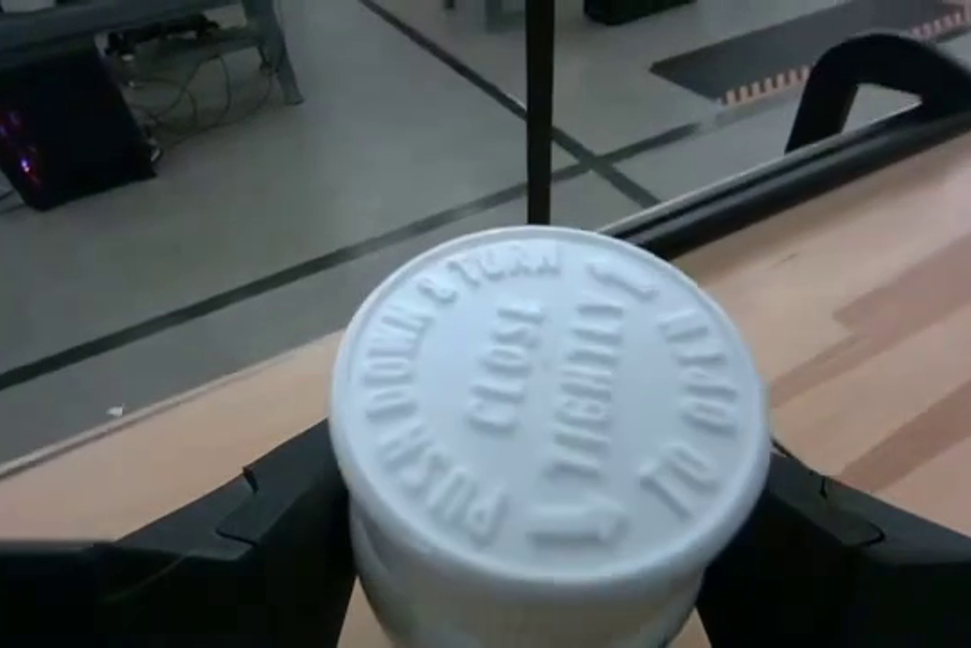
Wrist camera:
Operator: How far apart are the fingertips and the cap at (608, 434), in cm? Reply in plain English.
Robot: The straight-line distance between the gripper tips and the cap at (608, 434) is 4.8 cm.
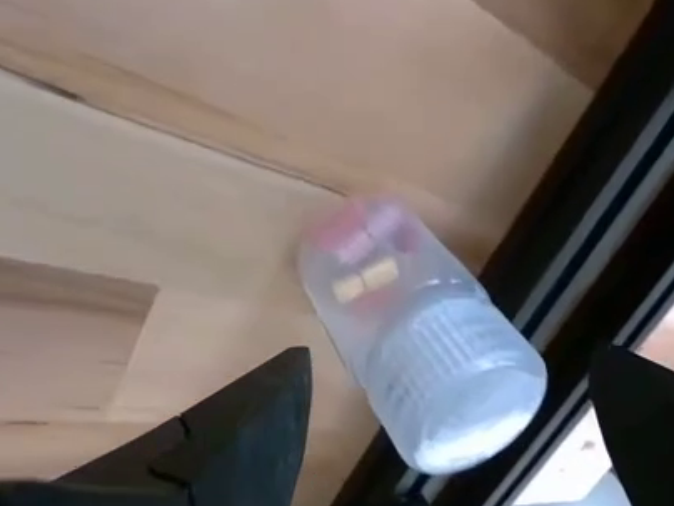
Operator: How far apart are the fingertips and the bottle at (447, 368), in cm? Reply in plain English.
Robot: The straight-line distance between the gripper tips and the bottle at (447, 368) is 0.9 cm.
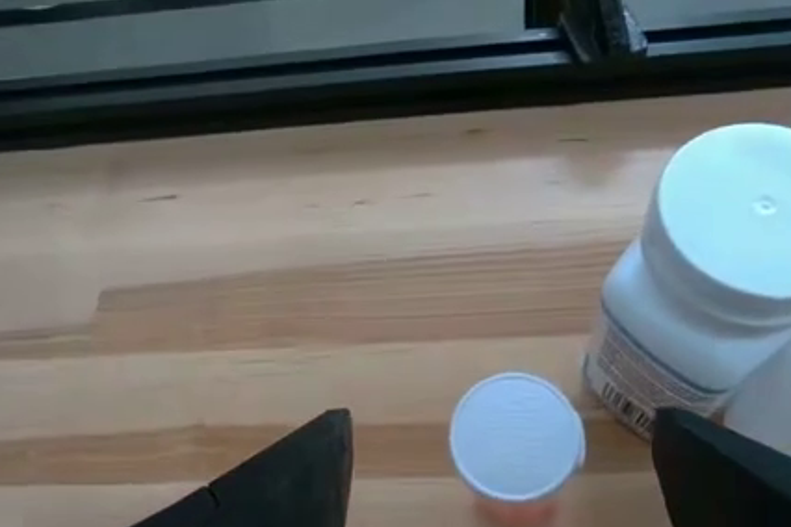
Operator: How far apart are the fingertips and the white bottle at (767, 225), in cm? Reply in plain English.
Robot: The straight-line distance between the gripper tips and the white bottle at (767, 225) is 5.9 cm.
